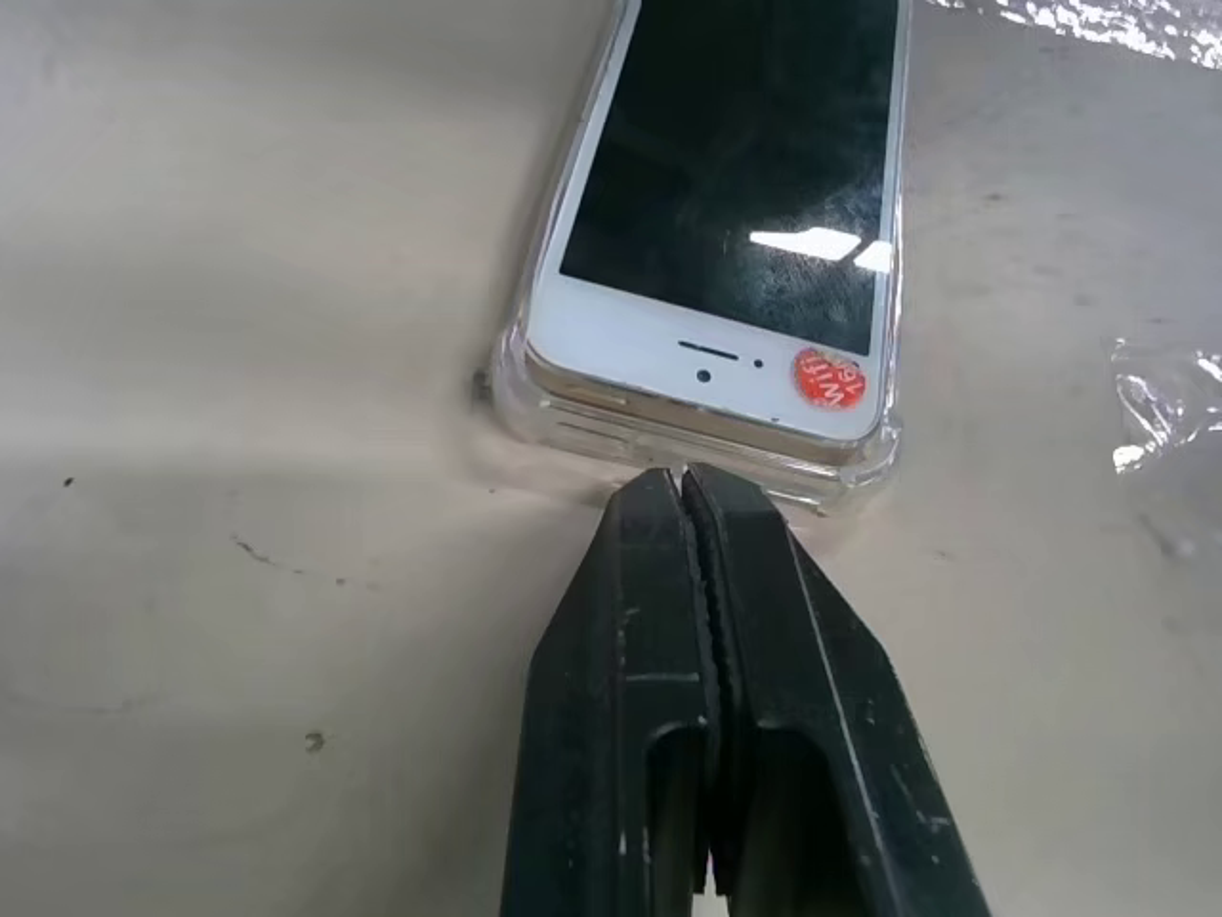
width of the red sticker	1.1 centimeters
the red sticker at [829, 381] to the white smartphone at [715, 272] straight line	2.5 centimeters
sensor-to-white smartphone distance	12.0 centimeters
